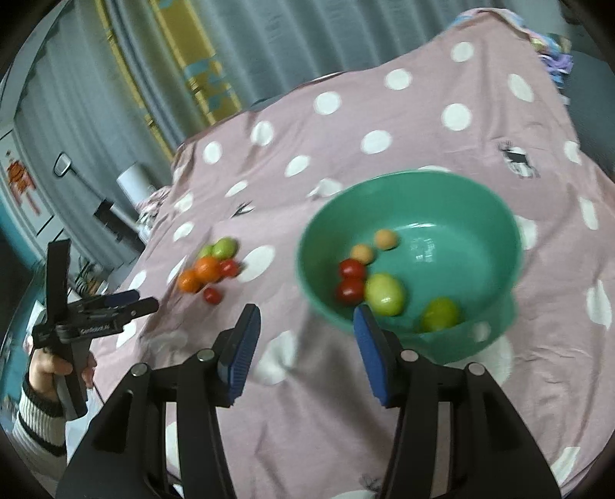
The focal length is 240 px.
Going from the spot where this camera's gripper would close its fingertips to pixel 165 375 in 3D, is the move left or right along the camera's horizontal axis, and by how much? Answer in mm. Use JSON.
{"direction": "left", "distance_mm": 50}

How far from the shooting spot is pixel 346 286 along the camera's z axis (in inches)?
9.30

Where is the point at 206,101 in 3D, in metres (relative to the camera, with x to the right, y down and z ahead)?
(-0.474, -0.690, 0.854)

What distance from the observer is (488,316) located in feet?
0.344

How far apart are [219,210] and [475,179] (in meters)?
0.573

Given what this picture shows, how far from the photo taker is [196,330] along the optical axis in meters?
0.301

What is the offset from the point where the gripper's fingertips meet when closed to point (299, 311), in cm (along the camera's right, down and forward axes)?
(-1.0, 2.4, 9.7)

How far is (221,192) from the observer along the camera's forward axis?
0.667 meters

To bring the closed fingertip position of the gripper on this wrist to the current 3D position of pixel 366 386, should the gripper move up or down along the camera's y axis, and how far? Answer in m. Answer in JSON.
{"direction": "down", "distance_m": 0.078}

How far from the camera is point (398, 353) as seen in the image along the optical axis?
3.04 inches

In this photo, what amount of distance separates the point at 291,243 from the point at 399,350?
0.914ft

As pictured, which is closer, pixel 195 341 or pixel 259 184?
pixel 195 341

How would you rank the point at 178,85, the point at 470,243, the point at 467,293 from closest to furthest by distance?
the point at 467,293 → the point at 470,243 → the point at 178,85

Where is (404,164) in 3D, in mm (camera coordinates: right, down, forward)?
(184, -167, 407)

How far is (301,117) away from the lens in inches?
22.07

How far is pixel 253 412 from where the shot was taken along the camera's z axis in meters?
0.175

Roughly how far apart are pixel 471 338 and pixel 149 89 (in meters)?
1.357

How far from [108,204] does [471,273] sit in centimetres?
169.3

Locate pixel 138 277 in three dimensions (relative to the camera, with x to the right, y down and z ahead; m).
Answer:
(-0.443, 0.071, 0.496)

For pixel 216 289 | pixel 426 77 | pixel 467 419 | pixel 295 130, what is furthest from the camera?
pixel 295 130

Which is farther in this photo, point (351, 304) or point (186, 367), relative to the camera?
point (351, 304)

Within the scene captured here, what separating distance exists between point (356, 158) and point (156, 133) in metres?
1.133

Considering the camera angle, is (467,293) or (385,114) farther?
(385,114)

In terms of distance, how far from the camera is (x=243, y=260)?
383 millimetres

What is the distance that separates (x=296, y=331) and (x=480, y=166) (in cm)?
40.8

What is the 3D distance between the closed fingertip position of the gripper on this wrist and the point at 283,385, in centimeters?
8.7

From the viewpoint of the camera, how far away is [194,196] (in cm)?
68.8
